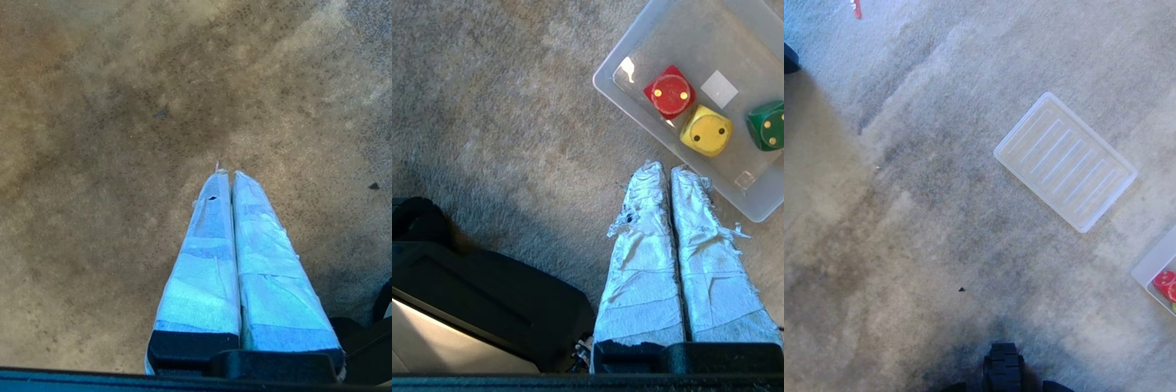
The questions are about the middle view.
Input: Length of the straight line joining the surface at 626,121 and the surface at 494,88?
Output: 17.5 centimetres.
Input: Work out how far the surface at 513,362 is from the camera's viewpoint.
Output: 32.9 centimetres.
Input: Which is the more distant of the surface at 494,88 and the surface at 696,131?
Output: The surface at 494,88.
